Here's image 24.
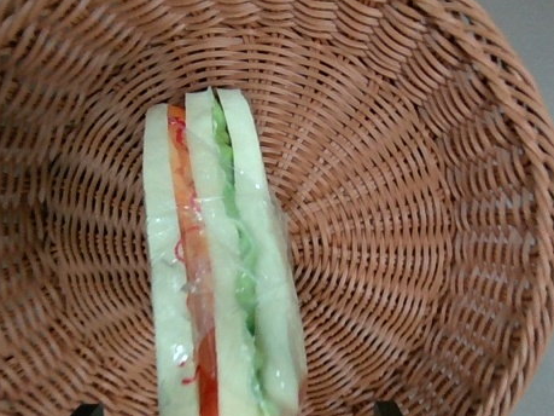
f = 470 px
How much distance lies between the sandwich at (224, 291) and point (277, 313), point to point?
2.0 centimeters.
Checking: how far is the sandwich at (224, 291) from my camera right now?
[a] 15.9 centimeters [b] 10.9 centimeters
a
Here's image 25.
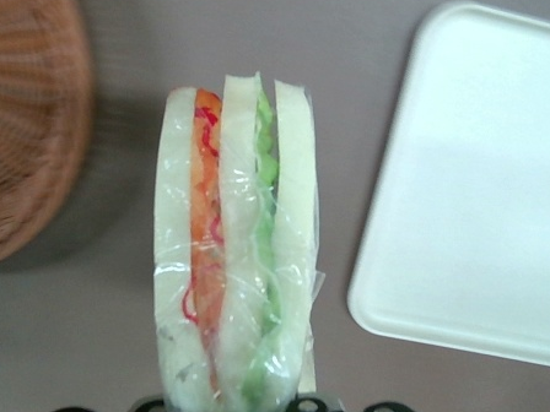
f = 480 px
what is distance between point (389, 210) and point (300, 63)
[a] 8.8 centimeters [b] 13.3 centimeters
b
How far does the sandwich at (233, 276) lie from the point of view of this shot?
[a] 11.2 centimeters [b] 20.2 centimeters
a
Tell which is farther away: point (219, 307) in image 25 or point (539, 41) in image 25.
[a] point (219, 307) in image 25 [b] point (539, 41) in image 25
b
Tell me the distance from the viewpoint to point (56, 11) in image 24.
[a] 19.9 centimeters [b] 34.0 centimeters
a
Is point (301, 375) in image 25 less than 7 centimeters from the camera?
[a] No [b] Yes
a
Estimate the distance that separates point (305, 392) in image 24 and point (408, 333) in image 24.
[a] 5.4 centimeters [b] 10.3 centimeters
b
